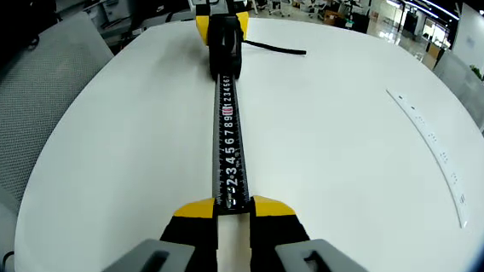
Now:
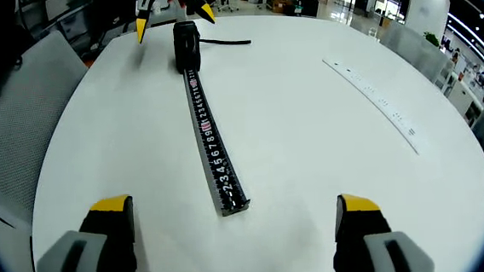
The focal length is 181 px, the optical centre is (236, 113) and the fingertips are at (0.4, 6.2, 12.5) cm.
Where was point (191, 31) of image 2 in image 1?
[231, 25]
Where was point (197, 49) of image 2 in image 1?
[237, 49]
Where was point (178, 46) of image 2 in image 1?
[213, 41]
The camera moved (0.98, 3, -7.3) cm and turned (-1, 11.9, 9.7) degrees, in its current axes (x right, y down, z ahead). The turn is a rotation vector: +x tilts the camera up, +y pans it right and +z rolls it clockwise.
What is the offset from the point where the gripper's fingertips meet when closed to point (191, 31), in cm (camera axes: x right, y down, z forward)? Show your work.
In image 1: (231, 25)
Lens distortion: too large to triangulate
Estimated depth ≈ 27.8 cm
Right of the camera ≈ -7.8 cm
Down from the camera ≈ -14.1 cm
Offset = (right, down, depth) - fingertips = (-7.8, -14.1, 27.8) - (0.4, 6.2, 12.5) = (-8.2, -20.3, 15.3) cm
Would closing now pinch that exact spot? no
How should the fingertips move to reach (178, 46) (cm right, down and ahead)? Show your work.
In image 1: (213, 41)
Lens distortion: too large to triangulate
Estimated depth ≈ 28.3 cm
Right of the camera ≈ -10.0 cm
Down from the camera ≈ -11.6 cm
Offset = (right, down, depth) - fingertips = (-10.0, -11.6, 28.3) - (0.4, 6.2, 12.5) = (-10.4, -17.8, 15.8) cm
Would closing now pinch that exact spot? no
